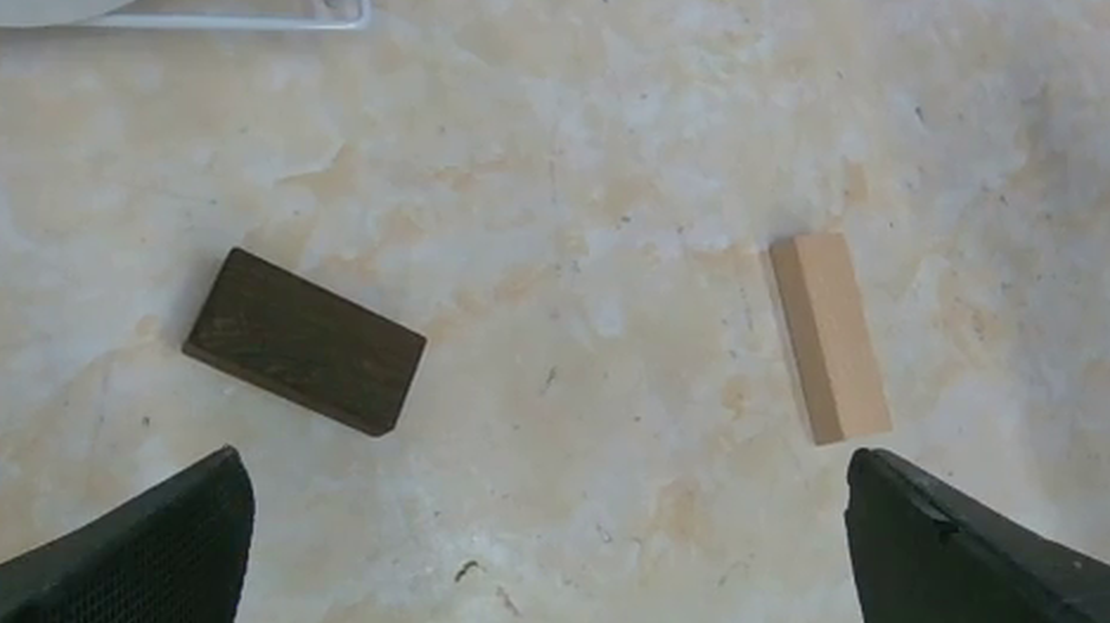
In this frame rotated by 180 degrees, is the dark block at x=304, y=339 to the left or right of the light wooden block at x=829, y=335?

right

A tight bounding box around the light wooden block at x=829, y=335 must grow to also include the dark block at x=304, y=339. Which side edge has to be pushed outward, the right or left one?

left

